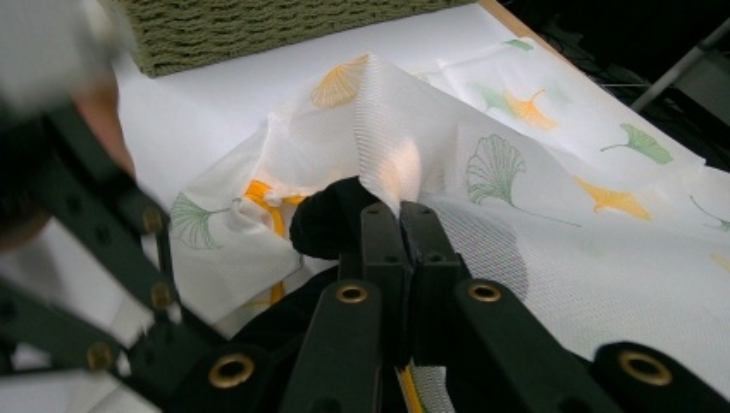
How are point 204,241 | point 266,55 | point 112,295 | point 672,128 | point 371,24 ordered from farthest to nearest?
point 672,128 → point 371,24 → point 266,55 → point 204,241 → point 112,295

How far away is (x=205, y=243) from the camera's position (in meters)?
0.21

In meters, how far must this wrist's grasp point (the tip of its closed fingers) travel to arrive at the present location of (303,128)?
0.15

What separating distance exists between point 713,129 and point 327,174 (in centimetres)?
213.2

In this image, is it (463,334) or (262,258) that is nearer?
(463,334)

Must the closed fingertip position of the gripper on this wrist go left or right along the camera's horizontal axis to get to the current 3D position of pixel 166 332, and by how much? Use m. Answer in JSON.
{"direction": "left", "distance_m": 0.068}

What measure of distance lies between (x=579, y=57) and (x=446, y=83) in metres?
1.90

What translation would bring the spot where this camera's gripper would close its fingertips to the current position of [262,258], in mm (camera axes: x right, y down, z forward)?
(-65, 22, 93)

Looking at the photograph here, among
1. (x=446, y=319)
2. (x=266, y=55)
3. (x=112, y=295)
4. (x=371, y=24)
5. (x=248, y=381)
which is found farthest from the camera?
(x=371, y=24)

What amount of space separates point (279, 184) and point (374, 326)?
0.18 metres

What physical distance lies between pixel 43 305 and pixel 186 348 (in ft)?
0.12

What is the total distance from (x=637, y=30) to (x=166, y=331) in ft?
7.41

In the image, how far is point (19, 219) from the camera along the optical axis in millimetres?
107

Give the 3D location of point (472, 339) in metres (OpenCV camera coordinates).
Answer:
(0.018, 0.022, 0.062)

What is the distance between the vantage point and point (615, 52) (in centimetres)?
183.2

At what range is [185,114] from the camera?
0.820 feet

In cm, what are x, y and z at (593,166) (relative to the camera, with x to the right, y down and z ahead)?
(19.8, -3.5, 32.2)

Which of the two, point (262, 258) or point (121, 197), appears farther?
point (262, 258)

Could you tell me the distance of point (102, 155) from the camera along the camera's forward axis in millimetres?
103

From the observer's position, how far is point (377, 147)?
0.440 ft

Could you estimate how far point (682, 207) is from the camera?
325mm

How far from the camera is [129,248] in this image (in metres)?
0.10

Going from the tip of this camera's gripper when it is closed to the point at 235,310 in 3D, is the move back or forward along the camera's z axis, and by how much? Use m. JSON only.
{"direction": "forward", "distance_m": 0.079}

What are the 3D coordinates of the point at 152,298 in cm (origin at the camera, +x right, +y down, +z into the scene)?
(-6.2, 2.7, 10.9)

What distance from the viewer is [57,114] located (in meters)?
0.10

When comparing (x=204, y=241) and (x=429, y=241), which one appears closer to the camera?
(x=429, y=241)

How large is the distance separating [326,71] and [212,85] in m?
0.09
